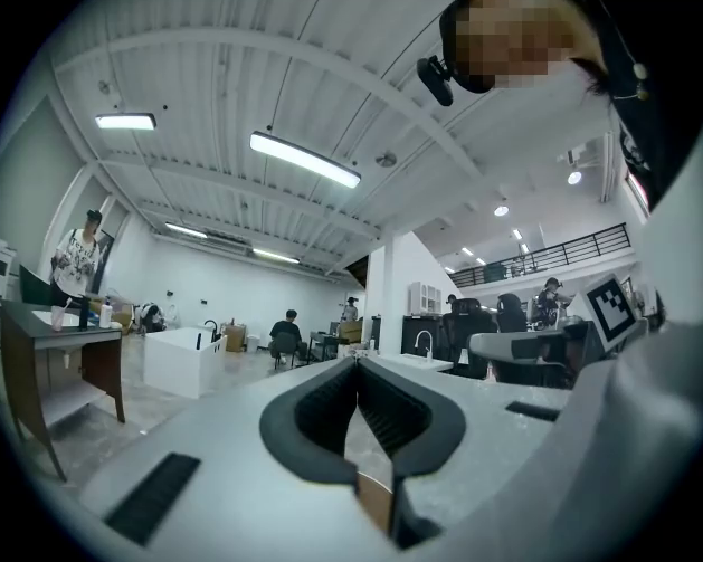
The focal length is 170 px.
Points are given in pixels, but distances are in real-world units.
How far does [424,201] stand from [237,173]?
8.658ft

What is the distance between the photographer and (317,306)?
5.02 meters

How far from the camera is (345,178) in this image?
151.8cm

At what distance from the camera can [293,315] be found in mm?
3063

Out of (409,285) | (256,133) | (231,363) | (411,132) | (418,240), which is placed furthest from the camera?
(418,240)

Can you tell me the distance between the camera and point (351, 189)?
82.97 inches

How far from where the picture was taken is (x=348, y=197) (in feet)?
7.30

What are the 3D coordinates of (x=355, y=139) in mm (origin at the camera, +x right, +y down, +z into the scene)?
(45, -1434, 1397)

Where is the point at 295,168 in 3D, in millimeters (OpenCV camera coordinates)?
(-695, -1401, 1801)

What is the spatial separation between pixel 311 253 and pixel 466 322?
3.46 meters

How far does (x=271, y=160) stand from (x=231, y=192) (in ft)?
3.65

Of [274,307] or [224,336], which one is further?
[274,307]

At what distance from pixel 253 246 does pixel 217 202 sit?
1.49m

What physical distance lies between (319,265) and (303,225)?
1796 mm

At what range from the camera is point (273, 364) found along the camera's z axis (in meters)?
3.06

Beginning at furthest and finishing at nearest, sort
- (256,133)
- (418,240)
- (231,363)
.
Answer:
(418,240)
(231,363)
(256,133)

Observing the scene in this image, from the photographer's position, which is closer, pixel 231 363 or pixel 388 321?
pixel 388 321

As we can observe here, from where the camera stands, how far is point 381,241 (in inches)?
113.36

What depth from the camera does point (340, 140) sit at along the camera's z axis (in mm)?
1419

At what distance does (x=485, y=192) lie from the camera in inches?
57.11

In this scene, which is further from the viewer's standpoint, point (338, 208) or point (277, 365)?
point (277, 365)

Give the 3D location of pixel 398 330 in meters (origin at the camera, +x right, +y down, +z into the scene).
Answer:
(0.634, 0.668, 2.193)

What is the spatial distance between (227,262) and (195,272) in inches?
36.38
